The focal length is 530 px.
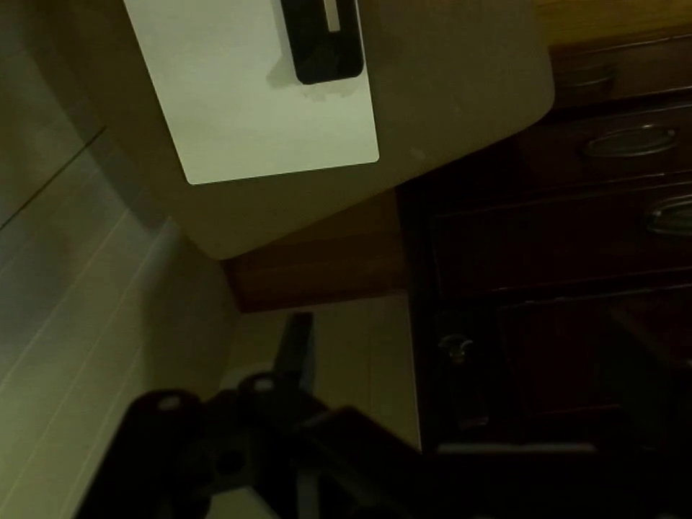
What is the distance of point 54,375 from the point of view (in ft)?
2.067

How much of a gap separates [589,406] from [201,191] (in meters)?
0.422

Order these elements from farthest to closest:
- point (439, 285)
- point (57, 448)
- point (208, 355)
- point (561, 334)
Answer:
point (208, 355), point (57, 448), point (439, 285), point (561, 334)

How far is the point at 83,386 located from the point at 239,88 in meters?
0.436

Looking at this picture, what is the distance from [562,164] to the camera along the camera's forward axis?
0.549 metres

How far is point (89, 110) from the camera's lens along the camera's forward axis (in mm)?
761

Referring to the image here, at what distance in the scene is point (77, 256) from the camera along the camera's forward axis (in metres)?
0.696

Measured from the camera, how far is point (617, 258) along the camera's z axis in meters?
0.409

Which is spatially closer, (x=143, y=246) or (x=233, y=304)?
(x=143, y=246)

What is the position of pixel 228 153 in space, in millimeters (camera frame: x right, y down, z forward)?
(-117, -106, 530)

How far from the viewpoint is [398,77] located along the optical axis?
486 millimetres

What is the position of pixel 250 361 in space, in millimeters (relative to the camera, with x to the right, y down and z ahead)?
(-207, 222, 1153)

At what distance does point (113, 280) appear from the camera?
0.771 meters

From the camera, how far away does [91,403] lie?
69.0cm

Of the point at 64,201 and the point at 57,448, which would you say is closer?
the point at 57,448

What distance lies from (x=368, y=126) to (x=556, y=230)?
7.77 inches

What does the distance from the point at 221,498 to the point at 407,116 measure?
74.7 centimetres

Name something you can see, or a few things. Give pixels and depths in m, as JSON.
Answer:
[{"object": "small metal knob", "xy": [455, 349], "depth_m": 0.350}, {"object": "wall", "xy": [40, 289], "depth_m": 0.623}]
